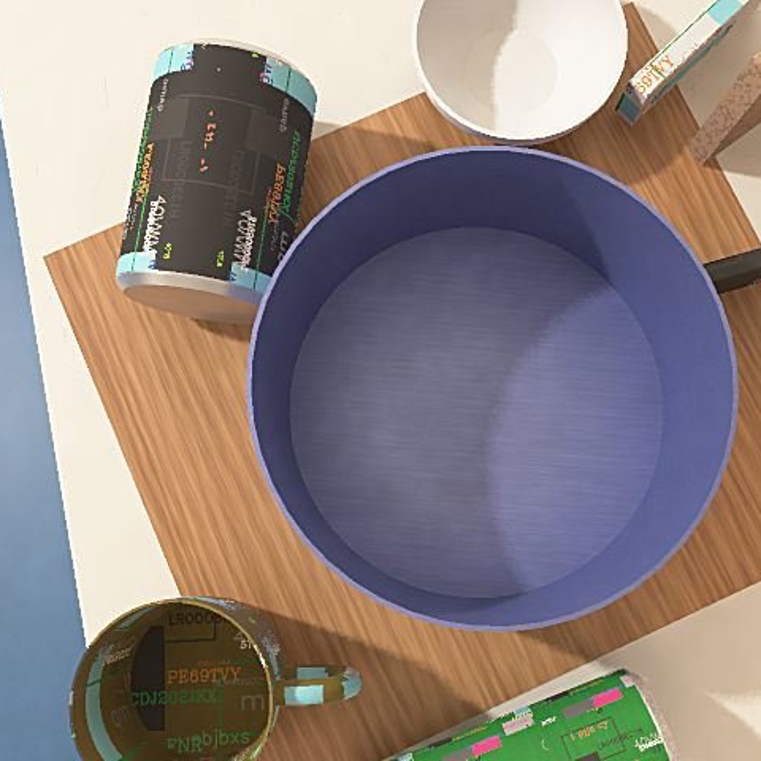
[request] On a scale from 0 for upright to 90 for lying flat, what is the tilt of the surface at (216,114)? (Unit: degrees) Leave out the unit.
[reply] 85
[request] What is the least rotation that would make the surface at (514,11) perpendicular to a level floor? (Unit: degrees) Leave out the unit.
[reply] 56
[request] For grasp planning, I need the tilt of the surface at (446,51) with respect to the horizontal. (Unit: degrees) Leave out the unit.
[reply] 38
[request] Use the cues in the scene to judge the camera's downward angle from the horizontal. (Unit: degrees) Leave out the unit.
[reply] 81
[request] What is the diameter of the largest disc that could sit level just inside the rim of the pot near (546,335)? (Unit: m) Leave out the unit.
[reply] 0.182
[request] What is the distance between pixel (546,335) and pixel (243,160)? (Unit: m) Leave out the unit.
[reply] 0.161
